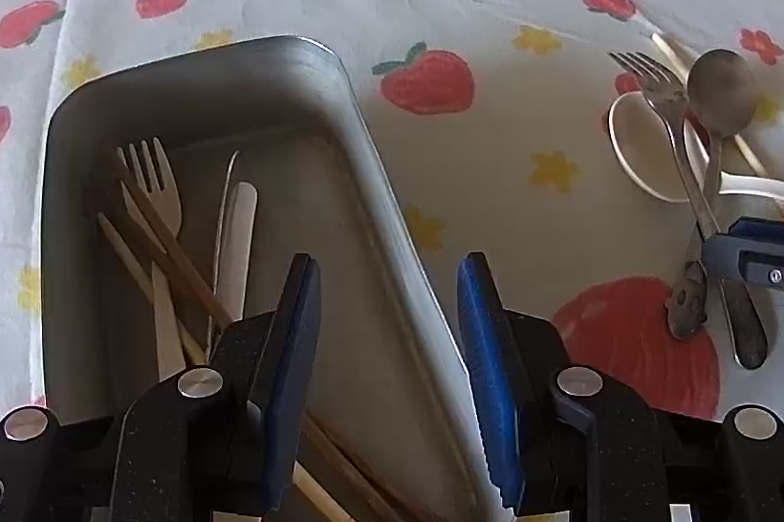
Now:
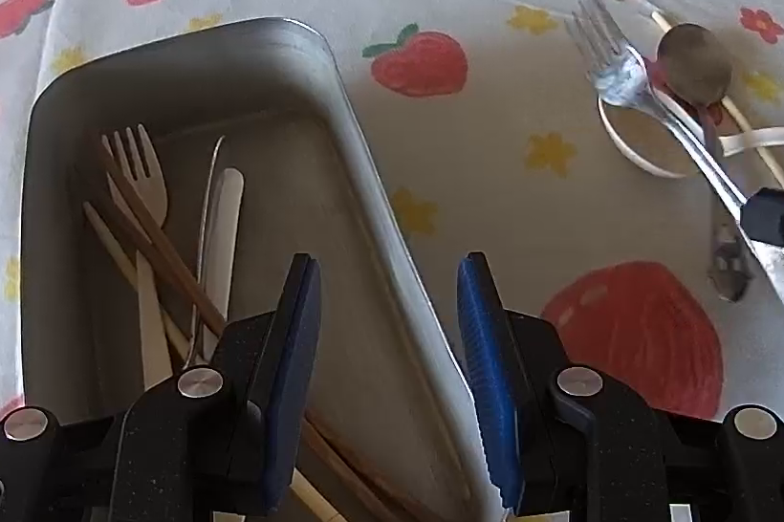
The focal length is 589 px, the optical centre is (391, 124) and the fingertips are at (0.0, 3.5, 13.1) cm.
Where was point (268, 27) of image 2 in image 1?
[281, 45]
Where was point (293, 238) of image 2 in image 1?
[305, 252]
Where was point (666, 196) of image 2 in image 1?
[666, 218]
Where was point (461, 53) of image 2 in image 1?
[467, 71]
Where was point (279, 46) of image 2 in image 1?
[292, 64]
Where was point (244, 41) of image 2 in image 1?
[257, 58]
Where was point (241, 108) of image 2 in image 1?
[254, 123]
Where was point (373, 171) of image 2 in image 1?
[386, 188]
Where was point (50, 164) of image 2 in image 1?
[65, 175]
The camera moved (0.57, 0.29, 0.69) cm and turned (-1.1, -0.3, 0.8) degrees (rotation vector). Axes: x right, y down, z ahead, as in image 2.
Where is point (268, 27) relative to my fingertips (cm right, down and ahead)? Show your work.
Match in image 1: (281, 45)
Lens distortion: too large to triangulate
Estimated depth ≈ 23.2 cm
Right of the camera ≈ -5.0 cm
Down from the camera ≈ -3.9 cm
From the fingertips = (right, down, depth) − fingertips = (-5.0, -3.9, 23.2) − (0.0, 3.5, 13.1) = (-5.0, -7.4, 10.1) cm
Would the fingertips close on that exact spot? no
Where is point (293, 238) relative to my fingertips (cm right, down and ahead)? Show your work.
Match in image 1: (305, 252)
Lens distortion: small
Corrected for the turn = (305, 252) rotated by (1.1, 0.3, -0.8) degrees = (310, 241)
Disparity in x = 310 − 293 = 17 px
Pixels from centre = 310 − 391 = -81 px
Depth = (focal length × move right − pixels from centre × move ahead) ÷ disparity = (589 × 0.57 − (-81) × 0.69) ÷ 17 = (335.73 − (-55.89)) ÷ 17 = 391.62 ÷ 17 = 23.0 cm
Right of the camera = (x − centre x) × depth ÷ focal length = (293 − 391) × 23.0 ÷ 589 = -3.8 cm
Down from the camera = (y − centre y) × depth ÷ focal length = (238 − 124) × 23.0 ÷ 589 = 4.5 cm
From the fingertips = (right, down, depth) − fingertips = (-3.8, 4.5, 23.0) − (0.0, 3.5, 13.1) = (-3.8, 1.0, 9.9) cm
Would the fingertips close on that exact spot? no
